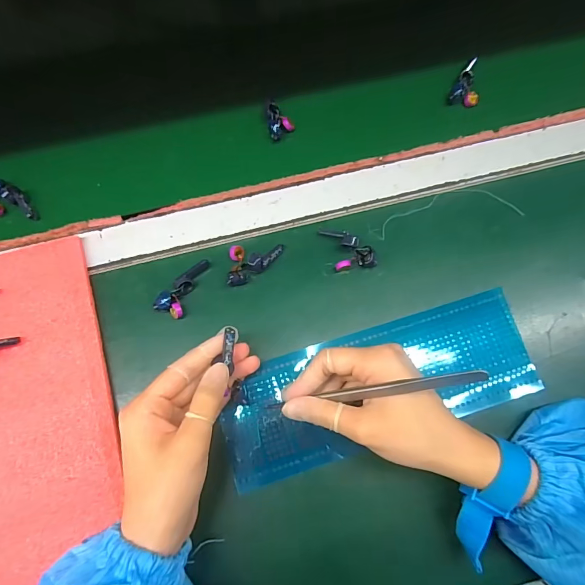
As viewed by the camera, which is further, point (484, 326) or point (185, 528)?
point (484, 326)

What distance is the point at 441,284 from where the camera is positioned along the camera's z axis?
1.090 feet

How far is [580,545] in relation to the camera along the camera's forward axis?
0.723 feet

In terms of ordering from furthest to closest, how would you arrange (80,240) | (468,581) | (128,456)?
(80,240) > (468,581) > (128,456)

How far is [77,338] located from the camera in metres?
0.30

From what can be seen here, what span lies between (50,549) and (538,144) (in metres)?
0.51

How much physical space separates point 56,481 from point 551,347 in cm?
38.3

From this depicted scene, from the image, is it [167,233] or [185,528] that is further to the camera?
[167,233]

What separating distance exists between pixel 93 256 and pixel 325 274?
0.19 m

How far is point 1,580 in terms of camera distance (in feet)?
0.82

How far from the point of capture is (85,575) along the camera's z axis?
0.664 feet

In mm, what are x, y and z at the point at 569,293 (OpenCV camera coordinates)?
(230, 1, 334)

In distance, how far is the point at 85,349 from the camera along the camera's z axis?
295 mm

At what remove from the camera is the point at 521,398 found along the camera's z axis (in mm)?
301

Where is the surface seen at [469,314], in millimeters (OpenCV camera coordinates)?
(143, 18, 324)

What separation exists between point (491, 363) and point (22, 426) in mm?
353

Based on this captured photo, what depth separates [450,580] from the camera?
0.27 meters

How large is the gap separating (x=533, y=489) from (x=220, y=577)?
0.676 feet

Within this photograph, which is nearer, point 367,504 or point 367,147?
point 367,504

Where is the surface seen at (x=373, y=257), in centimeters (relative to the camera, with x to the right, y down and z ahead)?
(6.5, -2.8, 32.5)

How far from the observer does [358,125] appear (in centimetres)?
60.7

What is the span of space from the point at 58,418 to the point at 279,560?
0.18 meters

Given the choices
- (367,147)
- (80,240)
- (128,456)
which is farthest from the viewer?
(367,147)
